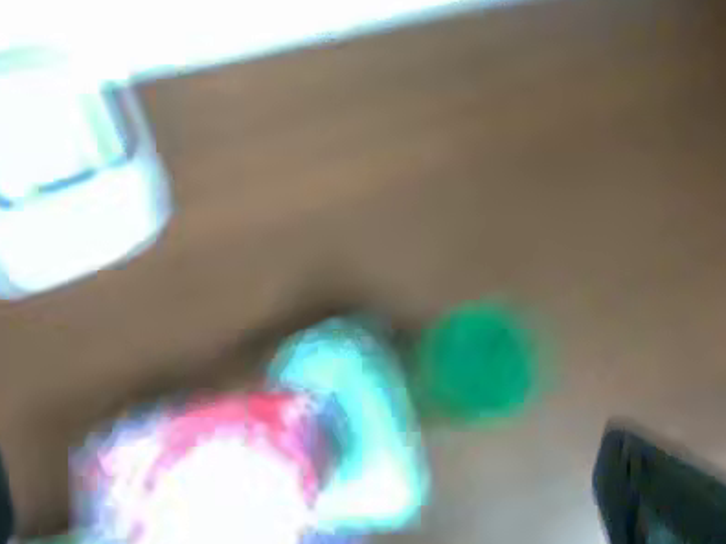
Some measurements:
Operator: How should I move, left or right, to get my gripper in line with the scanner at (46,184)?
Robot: Should be left.
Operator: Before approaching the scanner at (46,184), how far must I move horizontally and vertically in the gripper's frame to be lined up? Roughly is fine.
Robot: The in-plane displacement from the gripper axis to the scanner at (46,184) amounts to 15 cm to the left and 5 cm down.
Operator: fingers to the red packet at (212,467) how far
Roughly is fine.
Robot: 23 cm away.
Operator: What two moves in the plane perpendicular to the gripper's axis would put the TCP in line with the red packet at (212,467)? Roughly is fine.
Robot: Move the gripper 5 cm to the left and 16 cm down.
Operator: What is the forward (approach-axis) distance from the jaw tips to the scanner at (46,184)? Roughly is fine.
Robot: 25 cm or so.
